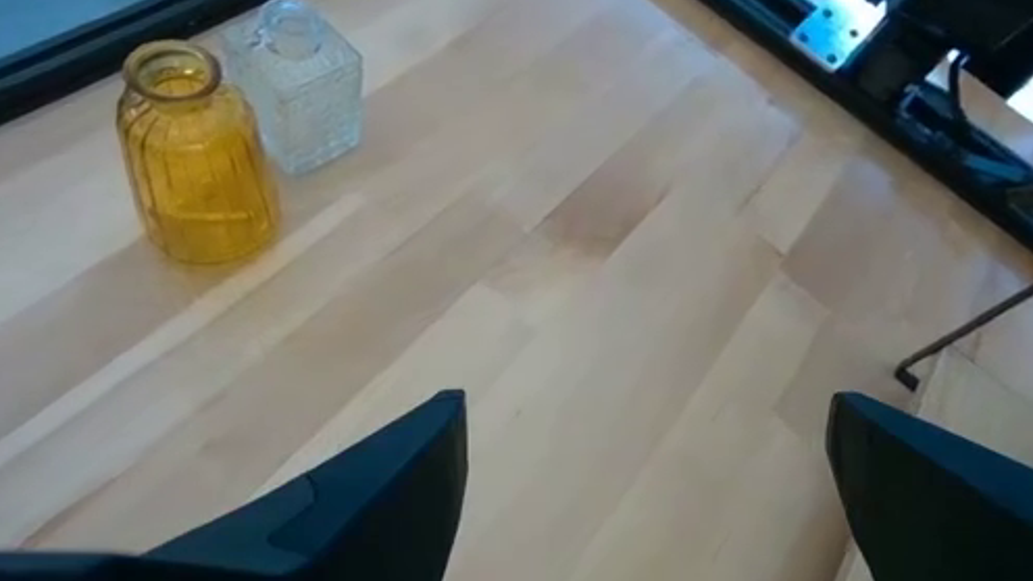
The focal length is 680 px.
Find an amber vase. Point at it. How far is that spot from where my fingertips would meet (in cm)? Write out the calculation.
Where the fingertips would meet: at (647, 418), depth ≈ 11.0 cm
Amber vase: at (196, 167), depth ≈ 30.1 cm
Ahead = object depth - fingertip depth = 30.1 - 11.0 = 19.1 cm
Right of the fingertips ≈ -18.5 cm
Down from the fingertips ≈ -7.9 cm
Total distance = sqrt(ahead^2 + right^2 + down^2) = sqrt(19.1^2 + (-18.5)^2 + (-7.9)^2) = 27.7 cm
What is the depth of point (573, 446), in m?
0.368
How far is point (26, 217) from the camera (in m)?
0.337
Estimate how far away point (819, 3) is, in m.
0.637
